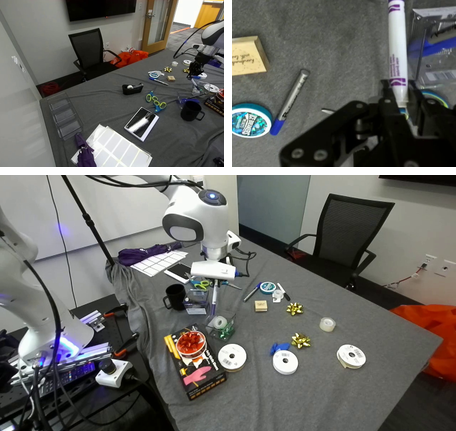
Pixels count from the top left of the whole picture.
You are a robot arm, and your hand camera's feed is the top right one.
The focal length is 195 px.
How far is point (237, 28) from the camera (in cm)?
27.4
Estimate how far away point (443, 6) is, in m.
0.292
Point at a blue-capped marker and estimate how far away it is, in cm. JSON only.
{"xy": [291, 99], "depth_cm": 34.4}
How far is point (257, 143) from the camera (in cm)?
40.9
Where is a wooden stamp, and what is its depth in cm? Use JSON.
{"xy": [243, 56], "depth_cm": 27.2}
